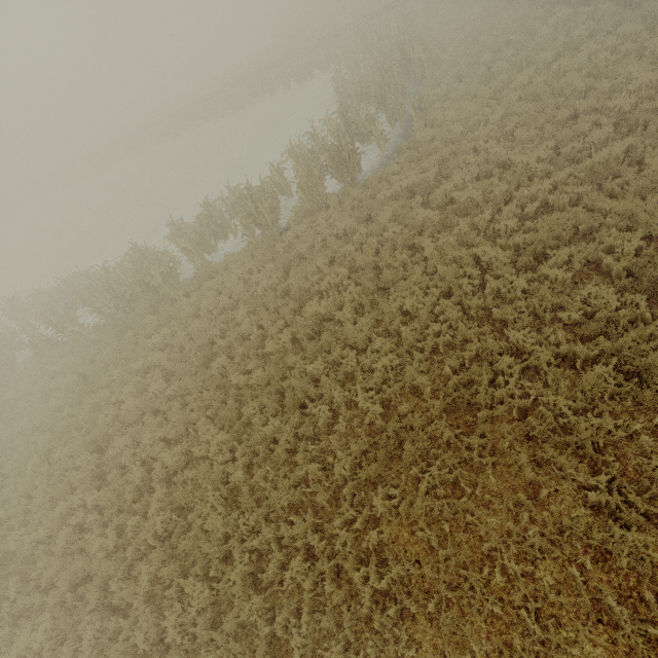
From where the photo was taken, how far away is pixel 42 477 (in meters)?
10.5

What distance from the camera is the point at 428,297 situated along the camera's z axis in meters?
8.47

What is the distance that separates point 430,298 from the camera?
27.5 feet

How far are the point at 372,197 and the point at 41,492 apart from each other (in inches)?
580

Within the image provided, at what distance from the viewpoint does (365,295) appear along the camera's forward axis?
31.7ft

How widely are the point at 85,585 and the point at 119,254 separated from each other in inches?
773

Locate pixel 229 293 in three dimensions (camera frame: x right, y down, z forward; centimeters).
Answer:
(-378, -135, 1254)

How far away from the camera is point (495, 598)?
5.07 meters

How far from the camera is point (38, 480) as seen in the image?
10.4 metres

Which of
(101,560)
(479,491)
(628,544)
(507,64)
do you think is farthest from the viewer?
(507,64)

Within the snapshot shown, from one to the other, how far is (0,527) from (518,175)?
62.0ft

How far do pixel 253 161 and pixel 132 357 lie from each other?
15.5 metres

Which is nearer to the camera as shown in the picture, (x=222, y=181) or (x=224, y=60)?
(x=222, y=181)

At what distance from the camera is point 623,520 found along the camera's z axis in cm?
482

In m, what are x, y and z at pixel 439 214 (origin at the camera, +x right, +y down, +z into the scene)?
(3.46, -3.59, 10.31)

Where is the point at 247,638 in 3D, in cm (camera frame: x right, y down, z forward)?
(-150, 570, 605)

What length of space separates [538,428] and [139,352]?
1233 cm

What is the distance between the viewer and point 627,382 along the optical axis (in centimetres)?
580

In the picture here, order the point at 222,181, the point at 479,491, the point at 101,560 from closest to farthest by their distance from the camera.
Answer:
the point at 479,491 < the point at 101,560 < the point at 222,181

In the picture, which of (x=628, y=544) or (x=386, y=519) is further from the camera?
(x=386, y=519)

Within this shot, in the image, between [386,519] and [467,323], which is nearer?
[386,519]

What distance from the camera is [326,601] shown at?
5688mm
